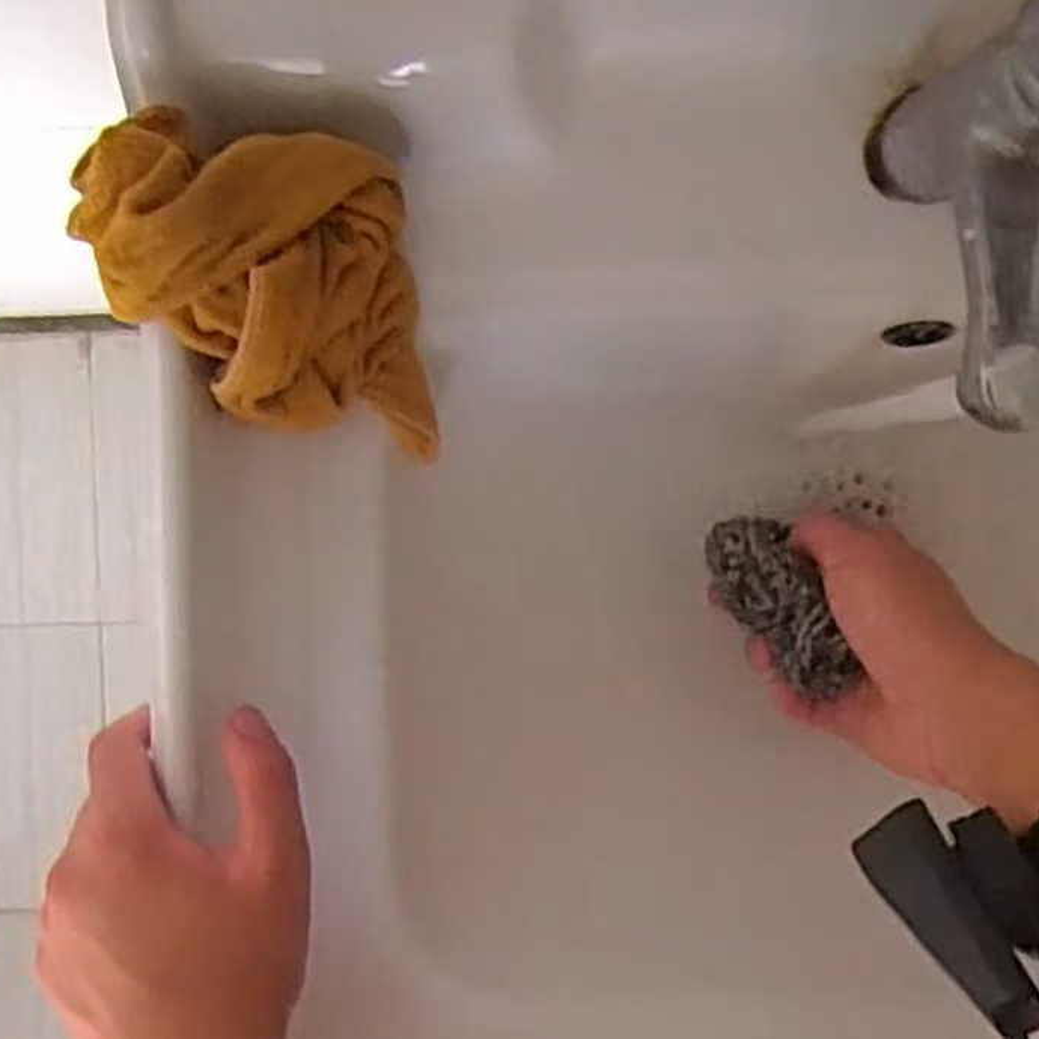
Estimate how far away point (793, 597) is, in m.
0.491
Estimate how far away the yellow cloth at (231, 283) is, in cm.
42.6
